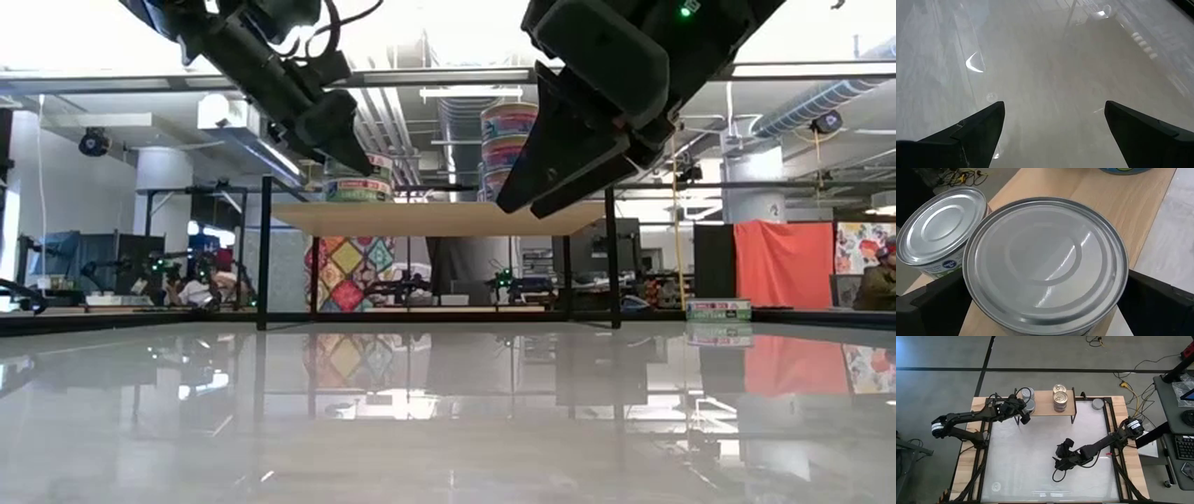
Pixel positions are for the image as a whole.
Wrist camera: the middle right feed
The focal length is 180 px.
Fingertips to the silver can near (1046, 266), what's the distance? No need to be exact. Estimated at 2 cm.
